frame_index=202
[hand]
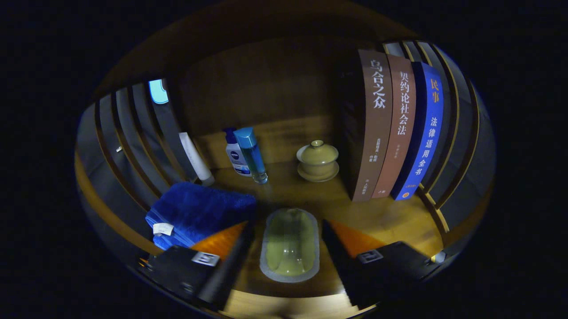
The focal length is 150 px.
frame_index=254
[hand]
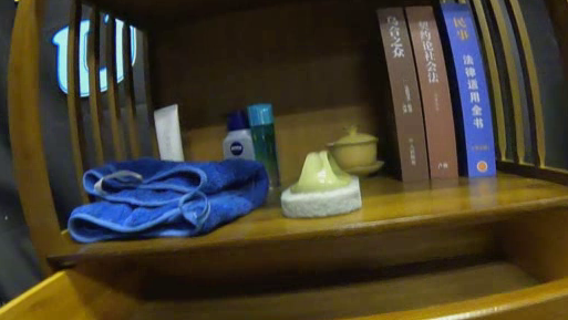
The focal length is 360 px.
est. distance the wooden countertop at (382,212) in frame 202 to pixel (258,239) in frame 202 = 21 centimetres
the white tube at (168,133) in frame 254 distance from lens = 55 centimetres
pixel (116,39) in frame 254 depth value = 52 centimetres
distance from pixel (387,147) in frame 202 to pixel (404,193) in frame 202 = 11 centimetres
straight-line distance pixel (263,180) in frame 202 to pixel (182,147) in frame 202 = 23 centimetres
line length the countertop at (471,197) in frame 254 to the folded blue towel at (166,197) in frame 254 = 28 centimetres
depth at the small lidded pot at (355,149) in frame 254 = 50 centimetres
